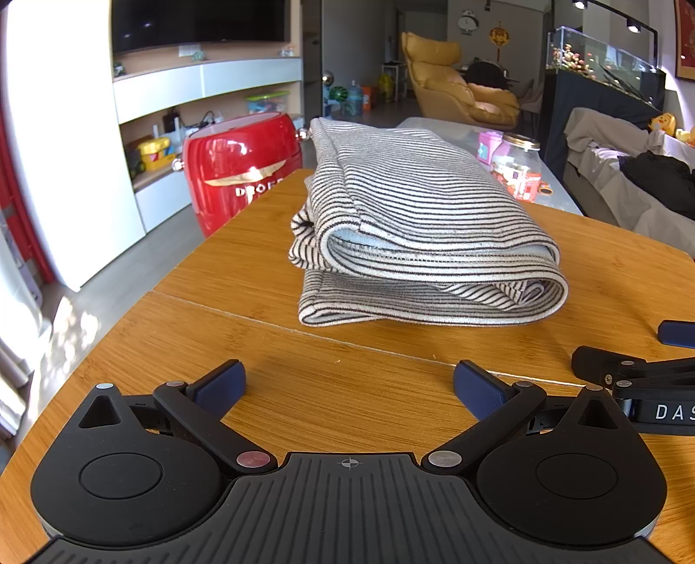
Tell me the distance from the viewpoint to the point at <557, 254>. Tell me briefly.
Depth: 17.3 cm.
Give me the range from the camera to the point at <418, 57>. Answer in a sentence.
I'd say 201.8 cm.
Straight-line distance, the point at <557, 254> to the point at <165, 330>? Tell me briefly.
Estimated: 24.9 cm.
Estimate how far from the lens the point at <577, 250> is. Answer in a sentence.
I'd estimate 25.8 cm.
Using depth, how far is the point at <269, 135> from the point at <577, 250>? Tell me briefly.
Somewhere around 55.2 cm.
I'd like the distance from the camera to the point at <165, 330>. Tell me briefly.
Around 17.8 cm.
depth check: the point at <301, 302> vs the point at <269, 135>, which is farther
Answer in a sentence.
The farther one is the point at <269, 135>.
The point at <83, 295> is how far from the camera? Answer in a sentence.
The camera is 101.2 cm from the point at <83, 295>.
